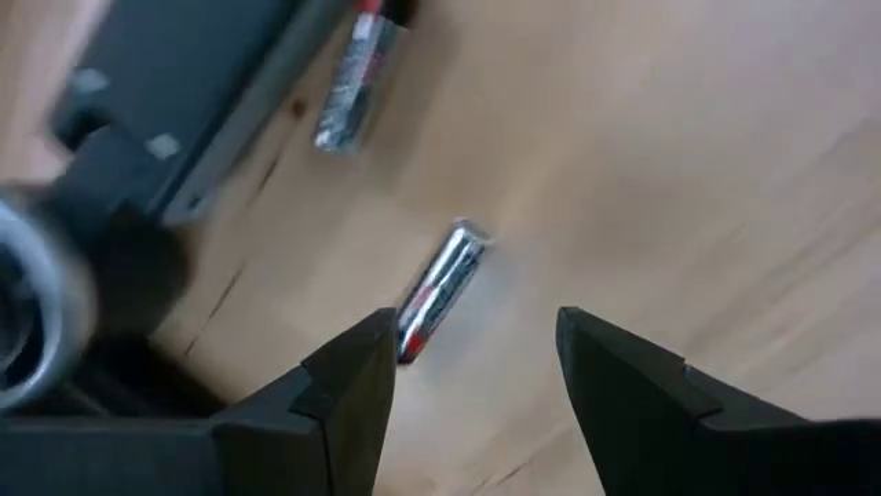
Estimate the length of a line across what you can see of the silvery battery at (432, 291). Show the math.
True size ≈ 1.3 cm
Opposite edges: (417, 281), (451, 304)
Size in pixels = √((451 - 417)² + (304 - 281)²) = 41 px
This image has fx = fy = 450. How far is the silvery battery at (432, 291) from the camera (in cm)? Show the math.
Depth = focal length × true size / size in pixels = 450 × 1.3 / 41 = 14.3 cm
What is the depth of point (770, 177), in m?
0.114
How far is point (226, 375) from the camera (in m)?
0.175
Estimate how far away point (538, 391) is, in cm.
14.8
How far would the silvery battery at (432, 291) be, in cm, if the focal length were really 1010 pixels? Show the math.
Depth = focal length × true size / size in pixels = 1010 × 1.3 / 41 = 32.0 cm
